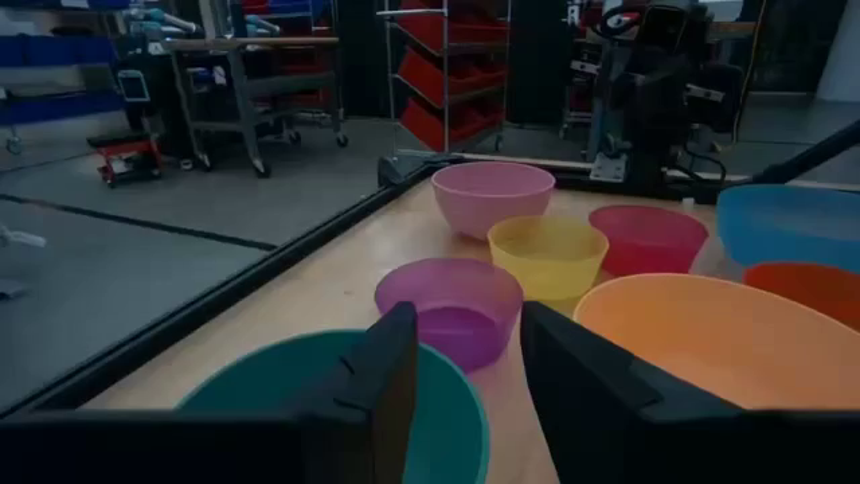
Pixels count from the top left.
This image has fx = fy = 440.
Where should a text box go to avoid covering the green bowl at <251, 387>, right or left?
right
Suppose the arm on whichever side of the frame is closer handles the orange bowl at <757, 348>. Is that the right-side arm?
yes
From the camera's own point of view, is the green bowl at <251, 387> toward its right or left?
left
